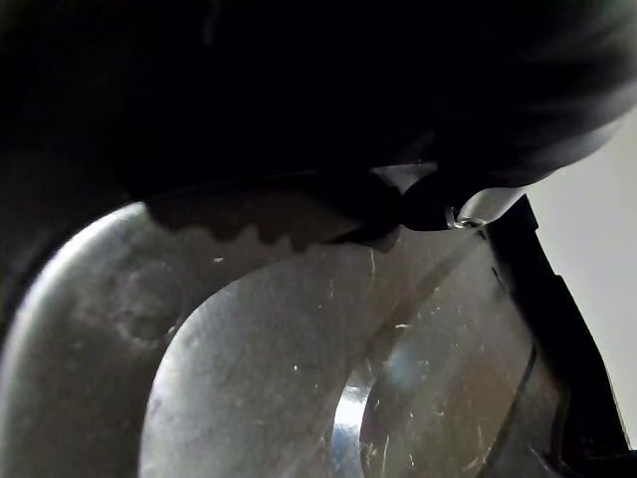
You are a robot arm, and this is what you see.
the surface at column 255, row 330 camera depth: 9.1 cm
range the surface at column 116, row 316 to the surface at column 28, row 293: 2.3 cm
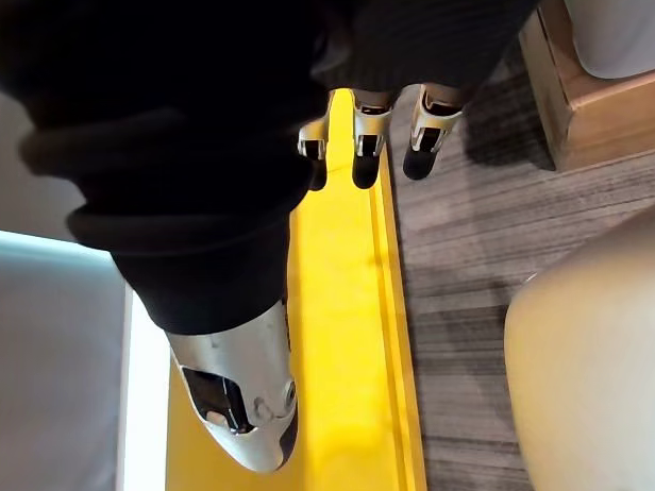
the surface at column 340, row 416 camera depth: 44.8 cm
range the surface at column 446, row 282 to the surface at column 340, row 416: 31.4 cm
